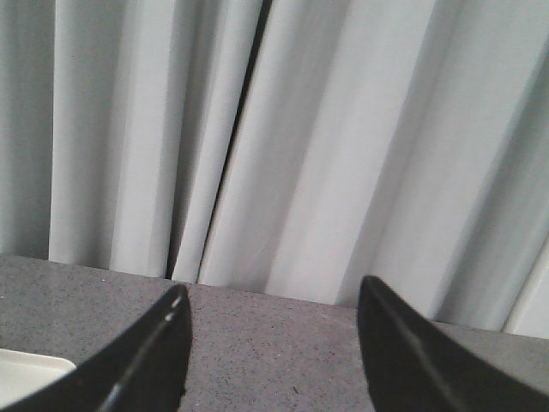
Q1. the depth at the spot at (277, 176) (centimetres)? Digits only.
A1. 66

Q2. At what distance from the camera does the grey curtain at pixel (343, 130) appear (centimetres)? Digits only.
A2. 62

Q3. From where this photo was taken, how far away is the spot at (463, 100) (centimetres)? Digits only.
A3. 61

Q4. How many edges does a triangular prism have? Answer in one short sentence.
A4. A triangular prism has nine edges.

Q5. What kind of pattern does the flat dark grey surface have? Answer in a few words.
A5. fine speckles

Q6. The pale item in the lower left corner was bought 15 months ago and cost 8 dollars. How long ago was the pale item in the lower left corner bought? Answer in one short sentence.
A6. It was bought 15 months ago.

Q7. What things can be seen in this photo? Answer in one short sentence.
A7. There is a pale grey curtain, a dark grey surface, the corner of a whitish tray and two blurry dark gripper fingers.

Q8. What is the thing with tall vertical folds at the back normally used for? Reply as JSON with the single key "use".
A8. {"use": "blocking light or giving privacy"}

Q9. Identify whichever of the spot at (144, 283) and the spot at (505, 45) lies farther from the camera.
A9. spot at (144, 283)

